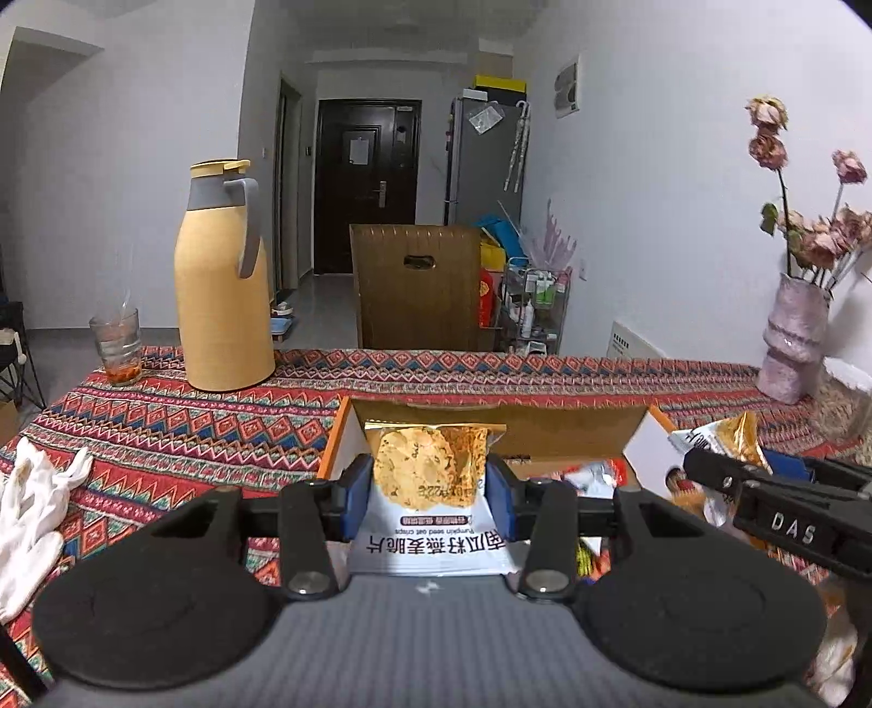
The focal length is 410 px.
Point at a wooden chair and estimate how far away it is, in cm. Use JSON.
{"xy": [416, 288], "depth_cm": 115.7}
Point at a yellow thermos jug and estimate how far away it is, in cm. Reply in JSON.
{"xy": [220, 288], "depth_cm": 46.2}
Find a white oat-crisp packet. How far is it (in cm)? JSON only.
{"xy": [428, 500], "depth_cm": 12.9}
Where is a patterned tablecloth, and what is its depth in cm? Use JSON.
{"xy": [163, 425], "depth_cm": 41.9}
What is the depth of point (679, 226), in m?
1.104
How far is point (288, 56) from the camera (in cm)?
264.8
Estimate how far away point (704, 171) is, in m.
0.934
